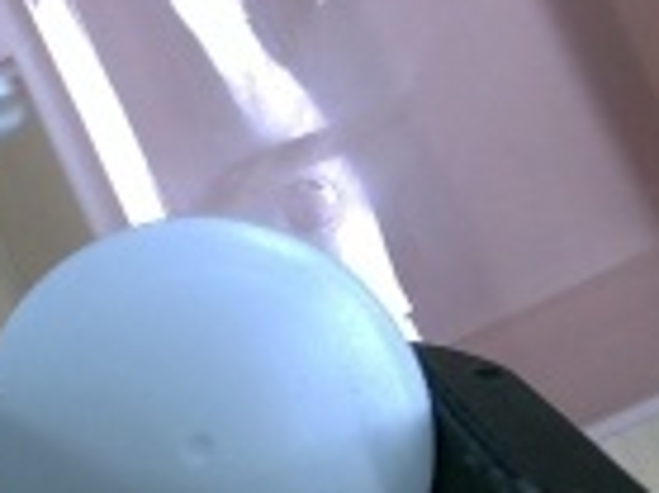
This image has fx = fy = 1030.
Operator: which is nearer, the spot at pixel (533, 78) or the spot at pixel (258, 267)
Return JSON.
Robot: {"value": "spot at pixel (258, 267)"}
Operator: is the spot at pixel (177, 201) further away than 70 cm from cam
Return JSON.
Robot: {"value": false}
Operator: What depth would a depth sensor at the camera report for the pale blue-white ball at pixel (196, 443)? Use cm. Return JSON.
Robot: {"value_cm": 7.9}
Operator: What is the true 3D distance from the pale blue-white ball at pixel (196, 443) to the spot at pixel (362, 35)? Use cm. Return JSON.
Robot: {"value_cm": 23.1}
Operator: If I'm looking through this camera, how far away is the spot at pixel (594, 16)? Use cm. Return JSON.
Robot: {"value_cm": 30.8}
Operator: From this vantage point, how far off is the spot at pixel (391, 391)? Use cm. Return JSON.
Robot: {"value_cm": 8.6}
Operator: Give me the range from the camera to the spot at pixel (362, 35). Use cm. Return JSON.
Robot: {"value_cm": 29.8}
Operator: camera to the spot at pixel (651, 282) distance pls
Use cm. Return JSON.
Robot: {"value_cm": 28.5}
